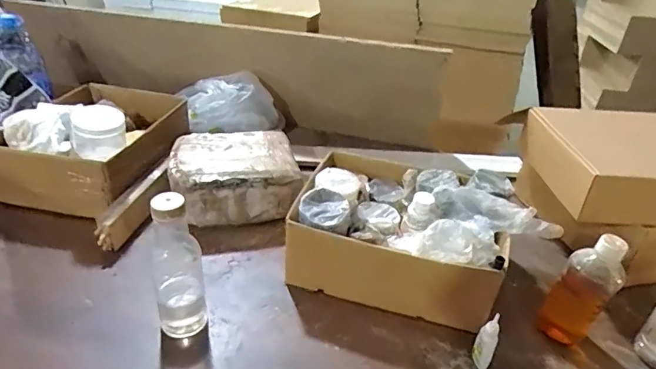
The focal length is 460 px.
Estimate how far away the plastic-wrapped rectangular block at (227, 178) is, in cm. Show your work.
Edges: (167, 178), (303, 178)
Actual size ≈ 26.9 cm
Size in the image = 303 − 167 = 136 px
Distance from the camera = focal length × actual size / size in the image = 460 × 26.9 / 136 = 91.0 cm
